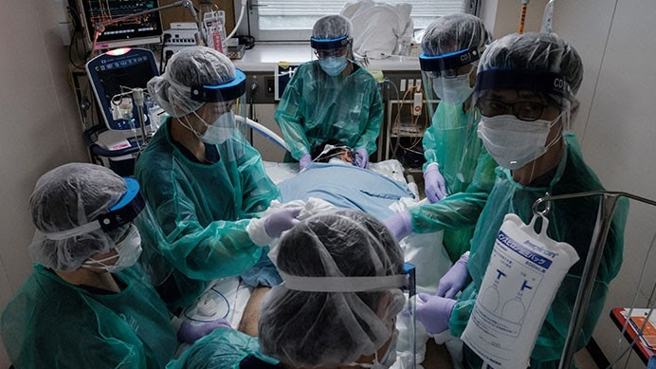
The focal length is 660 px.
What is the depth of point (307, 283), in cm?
97.4
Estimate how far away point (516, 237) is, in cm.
107.9
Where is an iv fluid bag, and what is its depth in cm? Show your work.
Position in the image: (517, 296)
Endpoints: (494, 368), (541, 216)
Apparent span = √((541 - 494)² + (368 - 216)²) = 159 px
Physical span ≈ 26.3 cm
Depth = focal length · physical span / apparent span = 660 · 26.3 / 159 = 109.2 cm
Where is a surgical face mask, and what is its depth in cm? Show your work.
Position in the image: (515, 139)
Endpoints: (478, 135), (556, 140)
Apparent span = √((556 - 478)² + (140 - 135)²) = 78 px
Physical span ≈ 16.0 cm
Depth = focal length · physical span / apparent span = 660 · 16.0 / 78 = 135.4 cm
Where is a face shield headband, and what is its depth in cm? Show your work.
Position in the image: (352, 283)
Endpoints: (283, 285), (414, 281)
Apparent span = √((414 - 283)² + (285 - 281)²) = 131 px
Physical span ≈ 19.4 cm
Depth = focal length · physical span / apparent span = 660 · 19.4 / 131 = 97.7 cm
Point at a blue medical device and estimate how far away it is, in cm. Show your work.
Position in the image: (120, 84)
Endpoints: (118, 129), (123, 47)
Apparent span = √((123 - 118)² + (129 - 47)²) = 82 px
Physical span ≈ 30.6 cm
Depth = focal length · physical span / apparent span = 660 · 30.6 / 82 = 246.3 cm
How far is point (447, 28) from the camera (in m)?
1.88
